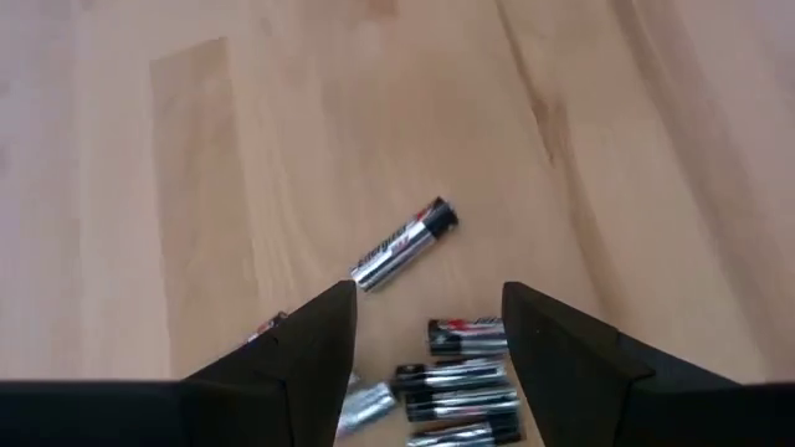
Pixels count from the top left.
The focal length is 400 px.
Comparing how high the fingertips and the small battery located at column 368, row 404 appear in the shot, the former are higher.
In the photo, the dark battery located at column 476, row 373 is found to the right of the gripper.
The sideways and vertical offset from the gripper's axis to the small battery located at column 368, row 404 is 2.3 cm to the left and 6.0 cm down.
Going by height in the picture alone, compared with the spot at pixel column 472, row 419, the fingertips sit higher.
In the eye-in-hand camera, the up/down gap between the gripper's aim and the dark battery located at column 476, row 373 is 4.8 cm down.
